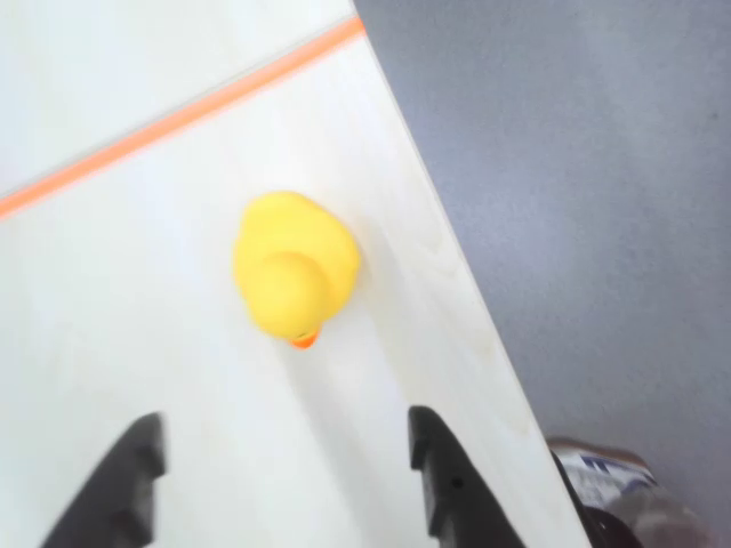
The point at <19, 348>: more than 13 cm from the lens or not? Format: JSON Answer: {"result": true}
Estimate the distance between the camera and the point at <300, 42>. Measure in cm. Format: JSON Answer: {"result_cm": 21.8}
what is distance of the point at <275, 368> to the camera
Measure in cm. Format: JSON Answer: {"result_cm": 20.7}
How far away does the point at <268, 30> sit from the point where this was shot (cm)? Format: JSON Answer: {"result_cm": 22.1}
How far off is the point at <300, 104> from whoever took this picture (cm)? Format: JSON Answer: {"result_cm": 21.4}
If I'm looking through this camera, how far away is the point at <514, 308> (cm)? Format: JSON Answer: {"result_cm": 71.6}
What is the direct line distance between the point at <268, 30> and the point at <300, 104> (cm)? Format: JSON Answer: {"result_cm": 4.8}
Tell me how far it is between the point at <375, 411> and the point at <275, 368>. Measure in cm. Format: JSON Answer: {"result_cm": 5.6}
